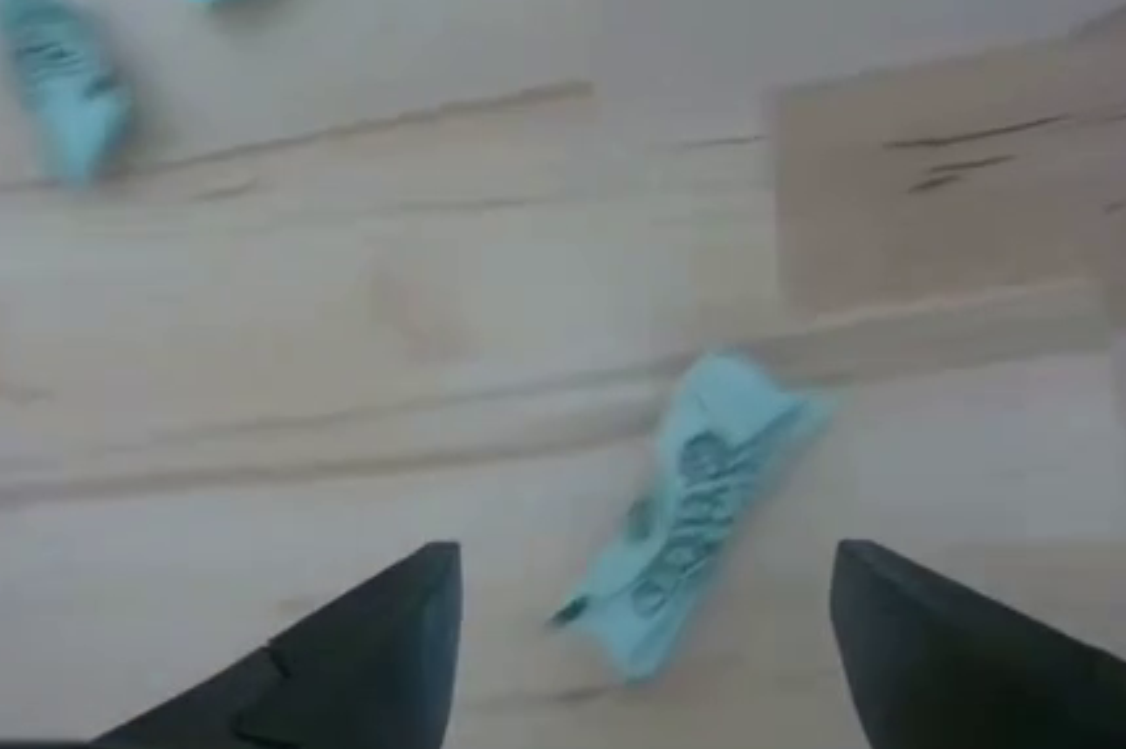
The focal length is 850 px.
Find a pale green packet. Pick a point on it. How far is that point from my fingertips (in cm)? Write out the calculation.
Where the fingertips would meet: pixel (649, 572), depth ≈ 10.9 cm
Pale green packet: pixel (737, 430), depth ≈ 14.5 cm
Ahead = object depth - fingertip depth = 14.5 - 10.9 = 3.6 cm
Right of the fingertips ≈ 1.9 cm
Down from the fingertips ≈ -1.8 cm
Total distance = sqrt(ahead^2 + right^2 + down^2) = sqrt(3.6^2 + 1.9^2 + (-1.8)^2) = 4.5 cm
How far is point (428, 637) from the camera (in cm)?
8.8
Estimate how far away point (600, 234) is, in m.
0.164
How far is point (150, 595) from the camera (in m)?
0.176
